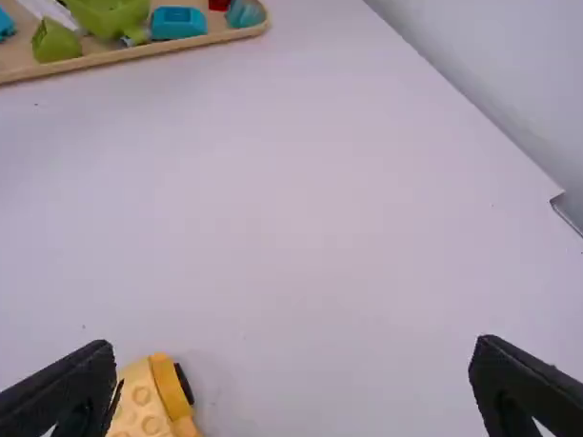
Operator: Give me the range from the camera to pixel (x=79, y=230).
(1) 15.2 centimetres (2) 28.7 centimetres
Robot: (2) 28.7 centimetres
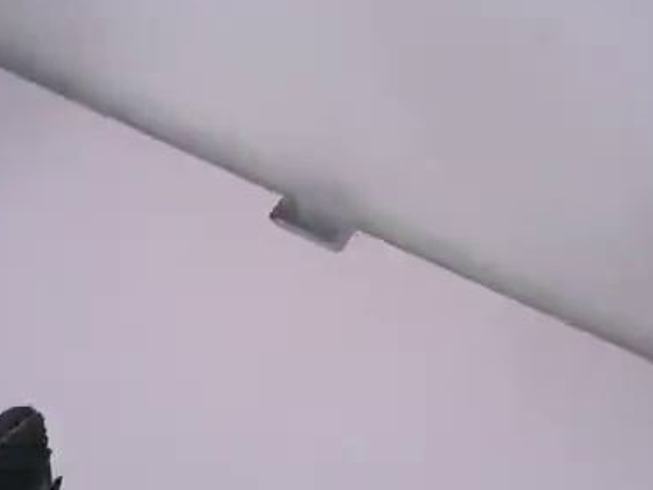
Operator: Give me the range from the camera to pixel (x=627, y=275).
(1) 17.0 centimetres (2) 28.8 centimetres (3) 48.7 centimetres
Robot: (3) 48.7 centimetres
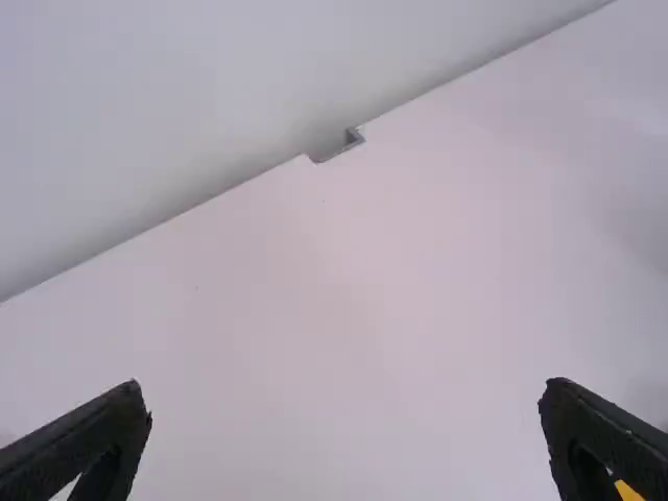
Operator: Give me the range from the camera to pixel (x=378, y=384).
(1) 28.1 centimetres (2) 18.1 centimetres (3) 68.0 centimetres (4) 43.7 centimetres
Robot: (1) 28.1 centimetres
